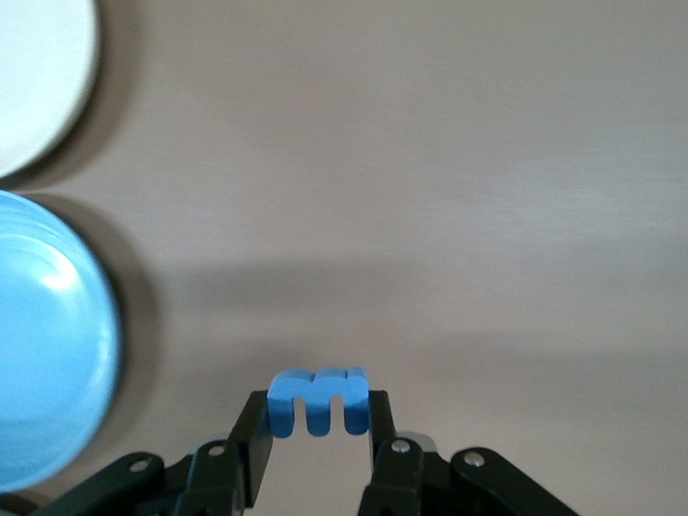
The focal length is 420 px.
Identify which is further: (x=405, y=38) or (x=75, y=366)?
(x=75, y=366)

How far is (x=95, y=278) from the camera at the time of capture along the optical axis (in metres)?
0.271

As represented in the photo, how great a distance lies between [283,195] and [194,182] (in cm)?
6.2

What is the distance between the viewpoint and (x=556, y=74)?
9.59 inches

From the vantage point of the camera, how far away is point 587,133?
24.2cm

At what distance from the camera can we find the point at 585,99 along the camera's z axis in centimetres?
24.2

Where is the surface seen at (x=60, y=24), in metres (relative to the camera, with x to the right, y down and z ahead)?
(-0.194, -0.160, 0.280)

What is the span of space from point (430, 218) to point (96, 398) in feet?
0.812

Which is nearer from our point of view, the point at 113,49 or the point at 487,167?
the point at 487,167

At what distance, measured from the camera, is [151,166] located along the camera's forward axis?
279 mm

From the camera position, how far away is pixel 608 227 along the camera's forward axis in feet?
0.795

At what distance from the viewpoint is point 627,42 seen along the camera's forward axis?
0.238 m

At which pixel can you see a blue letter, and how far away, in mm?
(319,399), 146 mm

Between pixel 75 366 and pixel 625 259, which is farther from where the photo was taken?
pixel 75 366

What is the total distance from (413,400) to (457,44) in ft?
0.723

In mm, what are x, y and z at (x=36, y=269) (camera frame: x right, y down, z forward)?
(-218, 7, 289)

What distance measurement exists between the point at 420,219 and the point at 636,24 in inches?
6.51

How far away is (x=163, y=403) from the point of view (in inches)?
11.13
